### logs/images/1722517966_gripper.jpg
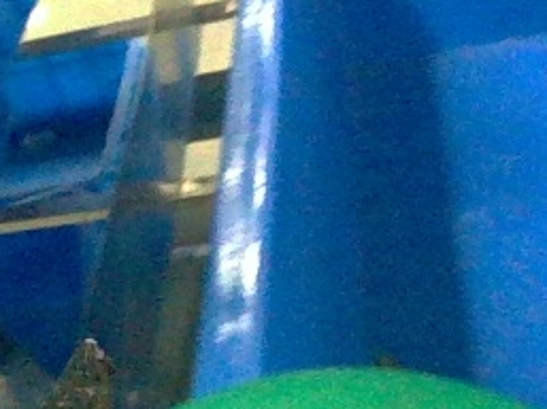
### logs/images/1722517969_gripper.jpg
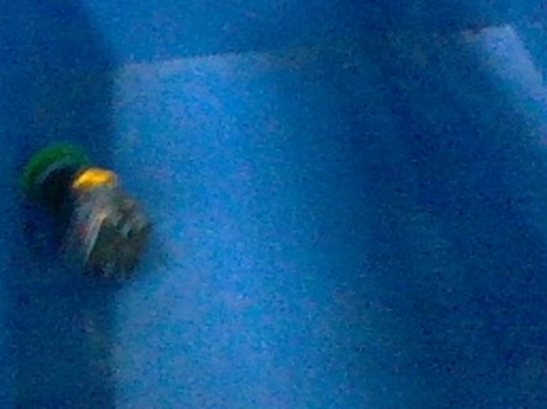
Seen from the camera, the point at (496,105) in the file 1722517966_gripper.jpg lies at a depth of 51 centimetres.
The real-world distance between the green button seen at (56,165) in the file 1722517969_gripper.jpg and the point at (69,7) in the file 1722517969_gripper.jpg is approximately 13 centimetres.
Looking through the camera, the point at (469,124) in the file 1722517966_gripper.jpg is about 50 centimetres away.
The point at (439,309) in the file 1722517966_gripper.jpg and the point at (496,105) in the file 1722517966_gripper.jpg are 14 centimetres apart.
